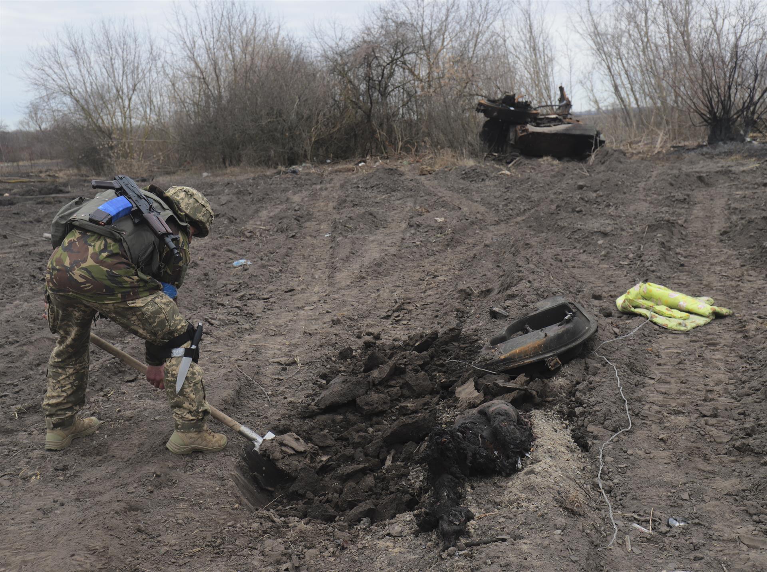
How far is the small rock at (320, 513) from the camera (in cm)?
329.2
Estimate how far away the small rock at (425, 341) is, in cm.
505.9
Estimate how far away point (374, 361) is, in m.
4.80
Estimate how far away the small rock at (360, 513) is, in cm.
319.9
